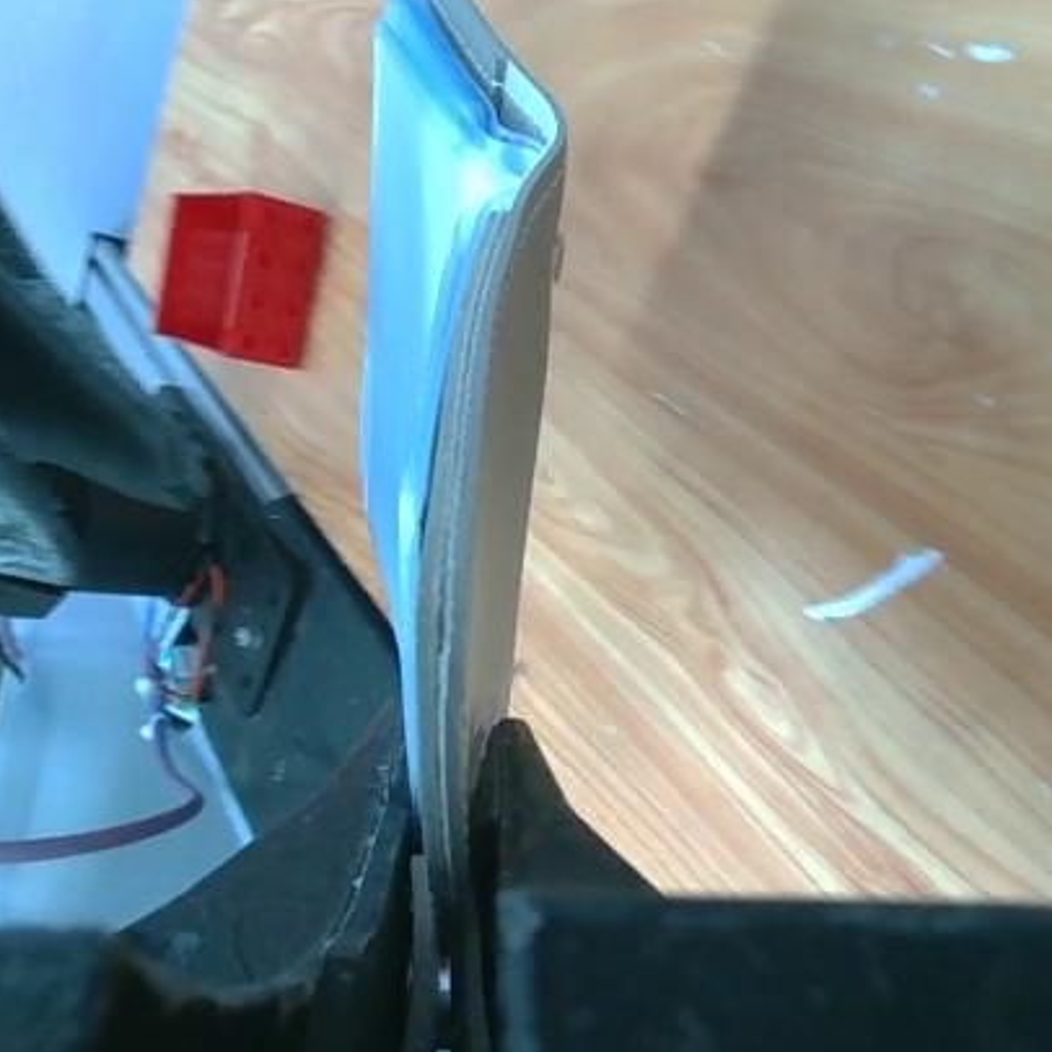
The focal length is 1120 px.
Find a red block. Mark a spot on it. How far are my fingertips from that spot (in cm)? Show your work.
Where the fingertips would meet: at (457, 730), depth: about 14.9 cm
Red block: at (242, 270), depth: about 43.2 cm
Ahead = object depth - fingertip depth = 43.2 - 14.9 = 28.3 cm
Right of the fingertips: about -9.5 cm
Down from the fingertips: about -14.4 cm
Distance = sqrt(ahead^2 + right^2 + down^2) = sqrt(28.3^2 + (-9.5)^2 + (-14.4)^2) = 33.1 cm
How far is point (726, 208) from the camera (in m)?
0.268
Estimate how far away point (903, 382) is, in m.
0.225
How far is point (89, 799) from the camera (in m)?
0.654
